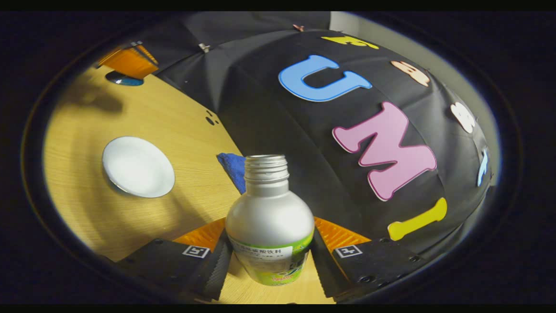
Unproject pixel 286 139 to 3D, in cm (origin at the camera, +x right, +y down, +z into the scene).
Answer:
(3.4, -7.4, 59.4)

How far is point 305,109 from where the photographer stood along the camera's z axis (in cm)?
57.6

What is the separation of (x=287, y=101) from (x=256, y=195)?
584 mm

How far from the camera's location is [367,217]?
438 millimetres

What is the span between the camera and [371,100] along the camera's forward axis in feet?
1.588

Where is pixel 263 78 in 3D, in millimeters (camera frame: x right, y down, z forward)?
(-57, -412, 649)

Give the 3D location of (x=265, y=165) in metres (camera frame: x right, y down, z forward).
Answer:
(-0.008, 0.006, 0.098)

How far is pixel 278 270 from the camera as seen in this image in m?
0.089

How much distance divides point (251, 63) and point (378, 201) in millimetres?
879

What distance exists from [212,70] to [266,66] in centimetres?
26.0

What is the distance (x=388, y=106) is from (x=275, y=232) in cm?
62.3

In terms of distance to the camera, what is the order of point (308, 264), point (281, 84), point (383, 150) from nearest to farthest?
1. point (308, 264)
2. point (383, 150)
3. point (281, 84)

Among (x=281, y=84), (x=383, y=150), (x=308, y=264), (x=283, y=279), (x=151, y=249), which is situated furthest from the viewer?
(x=281, y=84)

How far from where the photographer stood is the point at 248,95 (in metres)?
0.674

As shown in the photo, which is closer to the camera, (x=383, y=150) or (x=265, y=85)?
(x=383, y=150)

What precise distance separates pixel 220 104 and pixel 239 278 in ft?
2.613

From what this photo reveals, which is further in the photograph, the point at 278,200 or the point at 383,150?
the point at 383,150

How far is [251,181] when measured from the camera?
0.100 metres

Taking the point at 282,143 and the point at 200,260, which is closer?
the point at 200,260

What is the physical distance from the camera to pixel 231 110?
0.697m

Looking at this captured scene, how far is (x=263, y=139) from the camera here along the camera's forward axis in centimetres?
62.9

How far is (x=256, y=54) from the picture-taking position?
66.1 centimetres

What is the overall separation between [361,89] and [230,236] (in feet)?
2.149
